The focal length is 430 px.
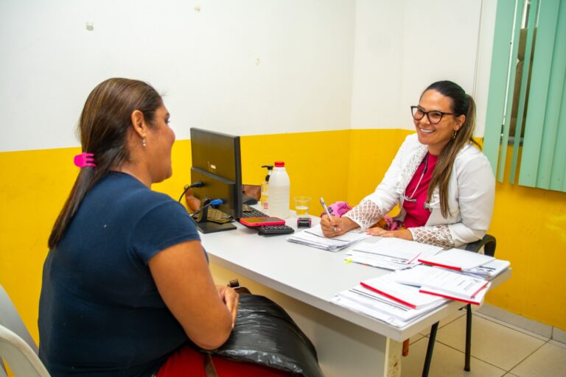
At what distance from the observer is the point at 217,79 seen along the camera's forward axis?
7.98ft

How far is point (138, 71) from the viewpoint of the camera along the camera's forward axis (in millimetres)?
2117

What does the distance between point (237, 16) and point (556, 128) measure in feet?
6.07

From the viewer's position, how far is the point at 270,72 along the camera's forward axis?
2.69 m

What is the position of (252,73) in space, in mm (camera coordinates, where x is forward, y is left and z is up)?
(2594, 185, 698)

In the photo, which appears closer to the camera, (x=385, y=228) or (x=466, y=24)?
(x=385, y=228)

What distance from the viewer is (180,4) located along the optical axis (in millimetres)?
2209

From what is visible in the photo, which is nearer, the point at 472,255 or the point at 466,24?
the point at 472,255

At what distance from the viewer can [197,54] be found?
232 cm

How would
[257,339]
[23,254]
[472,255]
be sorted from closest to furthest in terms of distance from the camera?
[257,339]
[472,255]
[23,254]

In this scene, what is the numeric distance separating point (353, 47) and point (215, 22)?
1225 millimetres

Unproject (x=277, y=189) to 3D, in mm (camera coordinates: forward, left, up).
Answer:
(2074, 27, -5)

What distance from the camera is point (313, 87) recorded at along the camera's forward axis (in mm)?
2971

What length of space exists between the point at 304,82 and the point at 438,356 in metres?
1.87

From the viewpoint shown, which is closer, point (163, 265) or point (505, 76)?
point (163, 265)

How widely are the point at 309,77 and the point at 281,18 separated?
437mm

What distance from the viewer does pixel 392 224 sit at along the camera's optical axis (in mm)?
2131

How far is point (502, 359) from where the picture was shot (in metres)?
2.30

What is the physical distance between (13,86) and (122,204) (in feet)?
3.99

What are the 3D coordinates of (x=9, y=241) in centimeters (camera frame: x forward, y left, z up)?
(184, 117, -23)

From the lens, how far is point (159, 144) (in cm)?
111

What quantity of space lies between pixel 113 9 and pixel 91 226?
143cm

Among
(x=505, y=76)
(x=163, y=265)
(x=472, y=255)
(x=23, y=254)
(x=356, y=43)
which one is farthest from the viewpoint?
(x=356, y=43)
